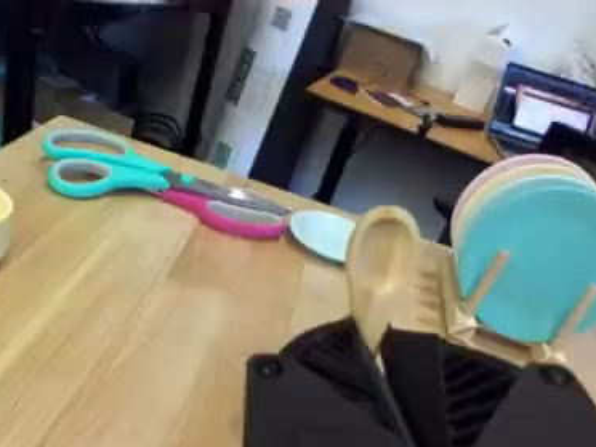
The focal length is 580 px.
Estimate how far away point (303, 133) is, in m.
2.08
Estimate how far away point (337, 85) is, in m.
1.70
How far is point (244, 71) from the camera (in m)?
1.93
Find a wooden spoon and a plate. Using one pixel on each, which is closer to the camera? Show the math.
Wooden spoon: at (385, 239), depth ≈ 19.3 cm
Plate: at (563, 231), depth ≈ 40.2 cm
Comparison: 19.3 < 40.2
Closer to the camera: wooden spoon
